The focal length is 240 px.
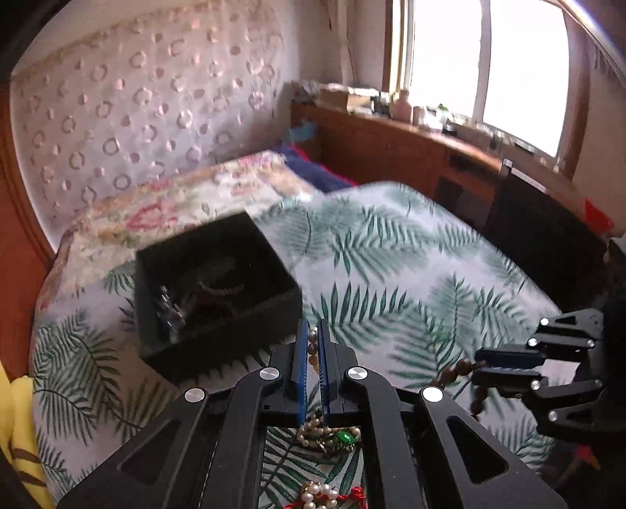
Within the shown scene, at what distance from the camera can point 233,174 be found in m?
1.136

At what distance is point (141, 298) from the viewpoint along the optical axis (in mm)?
165

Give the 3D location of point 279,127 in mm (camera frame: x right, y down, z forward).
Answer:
(-302, -1255, 1910)

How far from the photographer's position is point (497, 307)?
223 mm

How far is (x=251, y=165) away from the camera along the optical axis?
121.4cm

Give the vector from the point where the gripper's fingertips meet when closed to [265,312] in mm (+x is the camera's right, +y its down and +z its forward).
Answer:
(-32, -3, 31)

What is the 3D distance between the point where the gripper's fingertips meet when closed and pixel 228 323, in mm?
57

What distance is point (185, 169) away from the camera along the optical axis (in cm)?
168.1

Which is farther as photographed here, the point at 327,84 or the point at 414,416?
the point at 327,84

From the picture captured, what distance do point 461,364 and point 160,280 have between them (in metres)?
0.284

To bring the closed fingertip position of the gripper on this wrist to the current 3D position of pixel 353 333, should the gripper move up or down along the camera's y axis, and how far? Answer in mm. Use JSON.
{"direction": "down", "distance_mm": 25}

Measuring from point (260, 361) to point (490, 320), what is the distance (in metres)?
0.245

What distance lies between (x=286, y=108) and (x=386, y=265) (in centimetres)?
214.3

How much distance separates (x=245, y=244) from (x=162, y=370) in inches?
6.04

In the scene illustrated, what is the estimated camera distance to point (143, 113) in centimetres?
117.7

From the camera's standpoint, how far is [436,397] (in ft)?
0.204

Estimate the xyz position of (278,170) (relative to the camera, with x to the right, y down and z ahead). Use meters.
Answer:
(-0.172, -0.489, 1.158)

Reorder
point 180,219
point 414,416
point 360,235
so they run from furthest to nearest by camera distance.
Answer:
1. point 180,219
2. point 360,235
3. point 414,416

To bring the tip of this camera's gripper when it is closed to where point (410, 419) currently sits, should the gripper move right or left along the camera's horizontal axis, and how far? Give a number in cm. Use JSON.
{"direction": "right", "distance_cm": 3.4}

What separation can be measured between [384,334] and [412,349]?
0.098ft

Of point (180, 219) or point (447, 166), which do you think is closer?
point (180, 219)

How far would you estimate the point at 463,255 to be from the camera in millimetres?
286

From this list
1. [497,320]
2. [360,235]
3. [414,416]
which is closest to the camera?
[414,416]

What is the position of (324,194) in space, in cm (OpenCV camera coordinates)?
(5.0, -30.1, 97.0)

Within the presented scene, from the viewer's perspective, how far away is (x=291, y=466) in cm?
12.5

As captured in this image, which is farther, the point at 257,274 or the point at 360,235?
the point at 360,235

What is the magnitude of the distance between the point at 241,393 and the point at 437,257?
287 millimetres
